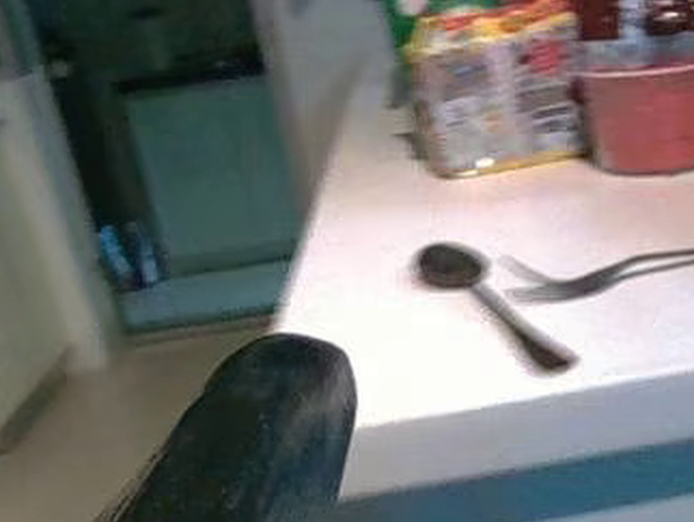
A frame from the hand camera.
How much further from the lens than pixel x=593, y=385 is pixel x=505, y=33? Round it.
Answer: 38 centimeters
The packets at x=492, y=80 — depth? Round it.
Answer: 74 centimeters
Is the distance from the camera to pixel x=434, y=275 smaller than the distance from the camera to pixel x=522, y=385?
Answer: no
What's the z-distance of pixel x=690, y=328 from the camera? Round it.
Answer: 39 centimeters
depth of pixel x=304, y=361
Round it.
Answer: 9 centimeters
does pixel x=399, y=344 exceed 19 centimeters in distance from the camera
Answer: yes
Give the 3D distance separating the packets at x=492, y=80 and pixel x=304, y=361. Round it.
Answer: 68 centimeters
